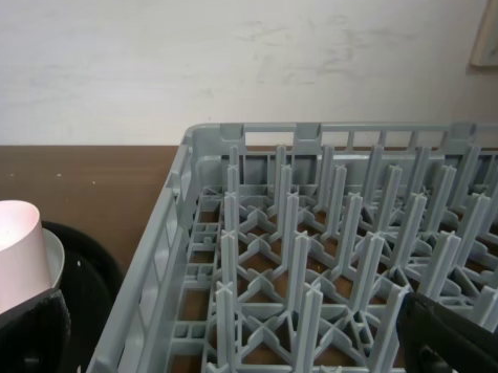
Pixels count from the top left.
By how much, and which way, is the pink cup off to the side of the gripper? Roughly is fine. 6 inches left
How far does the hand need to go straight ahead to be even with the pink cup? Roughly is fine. approximately 5 inches
